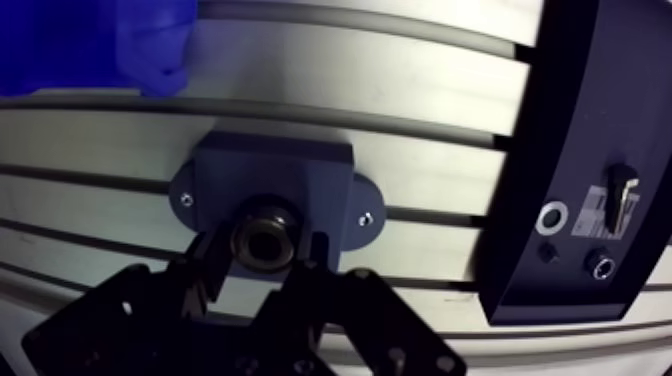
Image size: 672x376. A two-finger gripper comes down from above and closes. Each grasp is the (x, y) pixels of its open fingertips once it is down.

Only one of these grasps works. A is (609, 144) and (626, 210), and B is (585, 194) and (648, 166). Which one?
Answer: B

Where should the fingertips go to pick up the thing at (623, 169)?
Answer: [[597, 204], [633, 195]]

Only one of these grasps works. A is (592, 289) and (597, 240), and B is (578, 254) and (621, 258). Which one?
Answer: B

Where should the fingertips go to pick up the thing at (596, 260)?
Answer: [[585, 278], [611, 243]]

